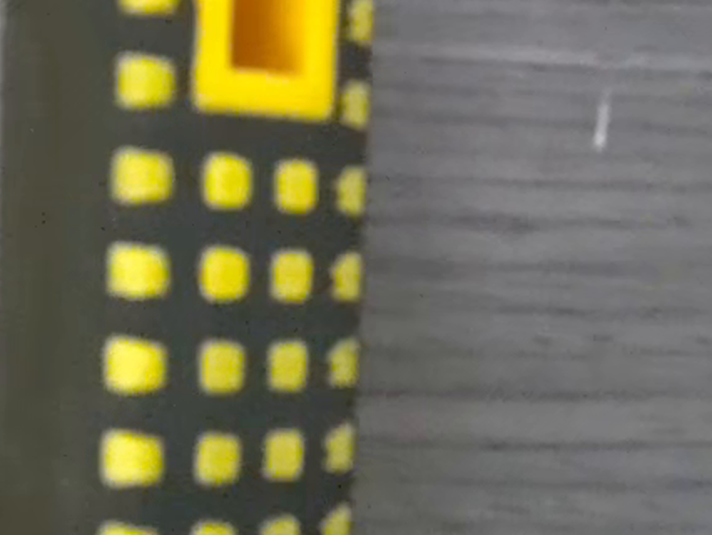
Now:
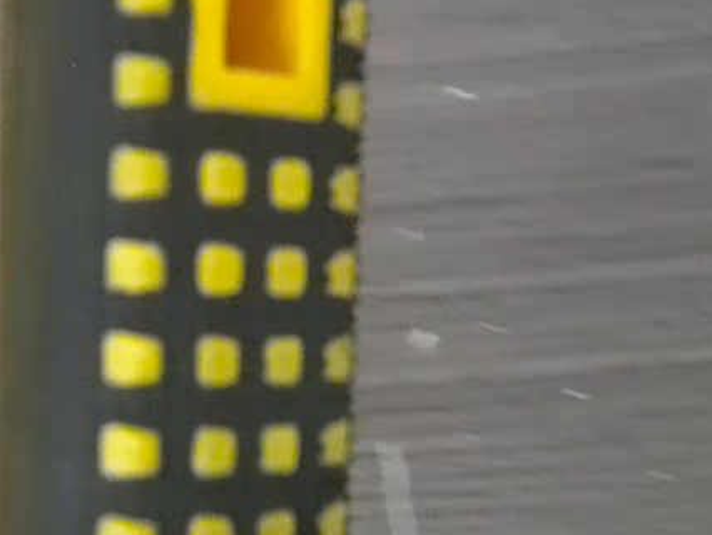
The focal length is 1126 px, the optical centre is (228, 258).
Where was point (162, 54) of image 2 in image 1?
moved
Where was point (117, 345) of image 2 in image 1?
moved
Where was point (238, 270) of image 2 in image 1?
moved
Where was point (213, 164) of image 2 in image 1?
moved
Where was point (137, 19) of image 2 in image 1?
moved
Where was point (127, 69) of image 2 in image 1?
moved
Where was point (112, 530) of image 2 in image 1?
moved
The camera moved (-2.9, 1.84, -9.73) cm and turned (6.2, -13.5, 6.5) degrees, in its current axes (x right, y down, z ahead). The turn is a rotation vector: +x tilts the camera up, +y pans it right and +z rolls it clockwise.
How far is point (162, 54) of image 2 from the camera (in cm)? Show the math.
Same point in image 1: it moved, so can't triangulate
Depth ≈ 6.9 cm
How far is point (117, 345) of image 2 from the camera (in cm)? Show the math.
Same point in image 1: it moved, so can't triangulate
Depth ≈ 6.9 cm
